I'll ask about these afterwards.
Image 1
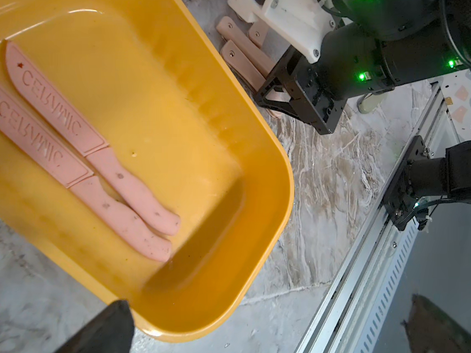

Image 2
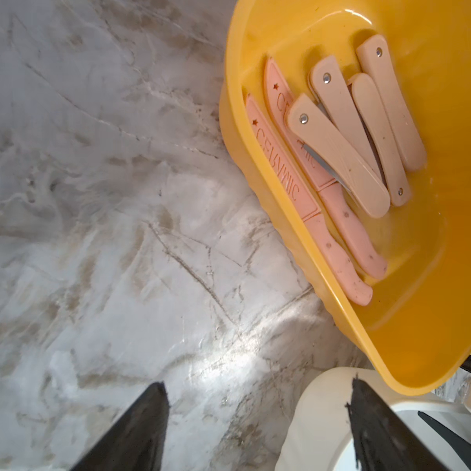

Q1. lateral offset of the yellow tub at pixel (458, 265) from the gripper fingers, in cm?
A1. right: 17.3 cm

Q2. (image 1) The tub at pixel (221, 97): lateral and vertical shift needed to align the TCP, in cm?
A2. left: 4.3 cm, up: 1.7 cm

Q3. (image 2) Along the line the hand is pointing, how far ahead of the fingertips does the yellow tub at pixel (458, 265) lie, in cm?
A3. 13.4 cm

